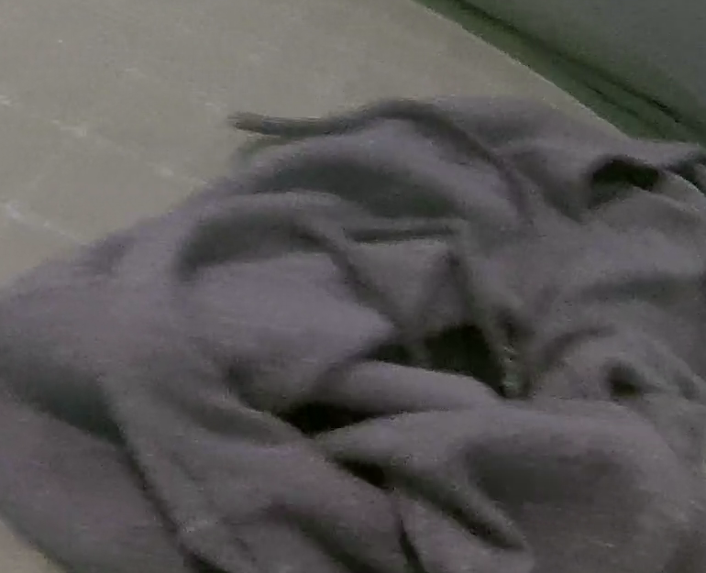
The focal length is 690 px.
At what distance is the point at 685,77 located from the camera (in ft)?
1.329

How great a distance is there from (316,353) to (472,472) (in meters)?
0.047

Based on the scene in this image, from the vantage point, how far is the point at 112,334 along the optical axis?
0.511 ft

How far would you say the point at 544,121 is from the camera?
281 mm

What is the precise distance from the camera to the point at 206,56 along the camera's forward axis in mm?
309

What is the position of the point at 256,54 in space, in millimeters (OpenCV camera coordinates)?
(-46, -115, 322)

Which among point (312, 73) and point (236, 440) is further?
point (312, 73)

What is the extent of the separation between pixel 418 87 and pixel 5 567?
0.293 meters

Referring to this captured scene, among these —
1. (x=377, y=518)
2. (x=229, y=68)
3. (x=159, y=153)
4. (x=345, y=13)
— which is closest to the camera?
(x=377, y=518)

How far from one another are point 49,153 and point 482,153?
16.1 centimetres

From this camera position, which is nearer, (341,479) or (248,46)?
(341,479)

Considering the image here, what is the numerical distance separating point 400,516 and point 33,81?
0.237m

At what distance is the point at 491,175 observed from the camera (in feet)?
0.805

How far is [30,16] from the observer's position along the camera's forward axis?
29.1 centimetres

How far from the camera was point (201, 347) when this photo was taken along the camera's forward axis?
0.158m

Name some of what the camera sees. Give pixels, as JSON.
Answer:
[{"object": "crumpled grey garment", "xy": [391, 332]}]

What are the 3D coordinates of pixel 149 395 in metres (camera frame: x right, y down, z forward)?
(-0.046, 0.024, 0.152)

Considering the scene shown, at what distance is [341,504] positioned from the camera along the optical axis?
14.4 centimetres
